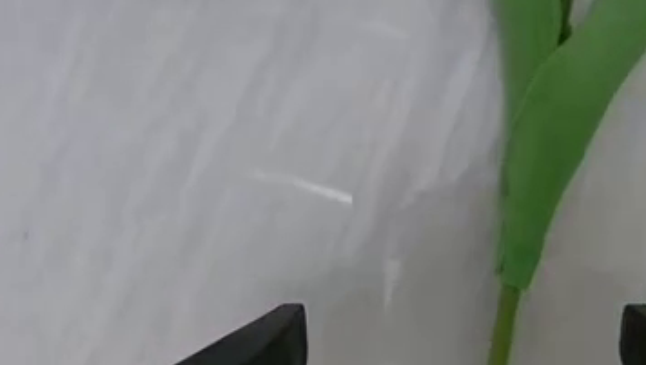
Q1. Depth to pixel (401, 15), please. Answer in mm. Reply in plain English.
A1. The z-distance from the camera to pixel (401, 15) is 145 millimetres.

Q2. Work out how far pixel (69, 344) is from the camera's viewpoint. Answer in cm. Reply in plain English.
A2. Looking through the camera, pixel (69, 344) is about 15.7 centimetres away.

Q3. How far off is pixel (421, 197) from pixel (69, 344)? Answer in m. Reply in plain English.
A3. From pixel (69, 344) to pixel (421, 197) it is 0.097 metres.

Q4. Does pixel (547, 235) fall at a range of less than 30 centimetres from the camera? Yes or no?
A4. Yes.

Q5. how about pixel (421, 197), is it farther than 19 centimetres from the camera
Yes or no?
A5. No.

